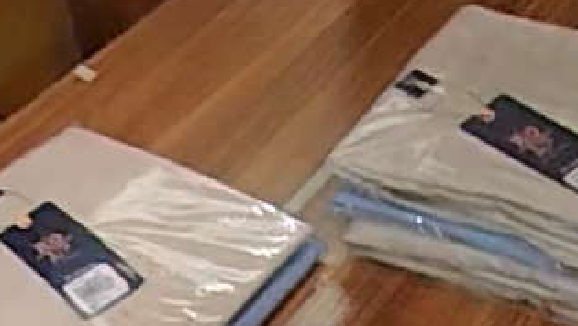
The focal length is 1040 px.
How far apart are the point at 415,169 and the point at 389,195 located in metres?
0.025

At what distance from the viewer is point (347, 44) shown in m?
0.927

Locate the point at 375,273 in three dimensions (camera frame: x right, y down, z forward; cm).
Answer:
(6.0, 7.8, 72.1)

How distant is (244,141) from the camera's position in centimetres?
86.8

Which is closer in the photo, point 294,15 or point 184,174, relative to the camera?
point 184,174

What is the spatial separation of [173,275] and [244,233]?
0.194 ft

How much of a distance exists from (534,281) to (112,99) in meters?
0.449

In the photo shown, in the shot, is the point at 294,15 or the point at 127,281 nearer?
the point at 127,281

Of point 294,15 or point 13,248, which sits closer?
point 13,248

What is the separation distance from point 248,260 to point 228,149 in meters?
0.181

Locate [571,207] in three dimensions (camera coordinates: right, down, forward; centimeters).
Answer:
(17.0, 2.7, 62.2)

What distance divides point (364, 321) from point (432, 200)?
3.74 inches

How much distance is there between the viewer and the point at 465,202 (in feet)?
2.157

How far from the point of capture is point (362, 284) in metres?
0.721

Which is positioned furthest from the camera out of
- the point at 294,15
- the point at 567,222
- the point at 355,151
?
the point at 294,15

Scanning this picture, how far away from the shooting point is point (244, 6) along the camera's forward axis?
1.003 m

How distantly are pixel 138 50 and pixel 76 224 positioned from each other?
0.292m

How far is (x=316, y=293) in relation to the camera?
0.725 metres

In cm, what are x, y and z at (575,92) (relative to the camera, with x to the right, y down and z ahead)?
(19.6, -4.8, 71.2)

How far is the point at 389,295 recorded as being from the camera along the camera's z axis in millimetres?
702

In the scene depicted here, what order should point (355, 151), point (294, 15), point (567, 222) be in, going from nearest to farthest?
1. point (567, 222)
2. point (355, 151)
3. point (294, 15)

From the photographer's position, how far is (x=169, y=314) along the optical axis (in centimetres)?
65.8

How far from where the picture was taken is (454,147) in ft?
2.195
